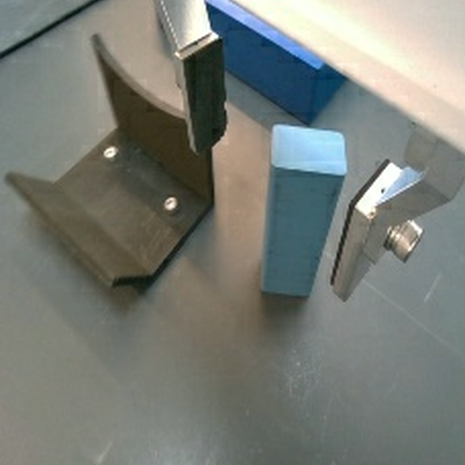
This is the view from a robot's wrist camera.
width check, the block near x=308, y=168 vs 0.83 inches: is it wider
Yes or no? yes
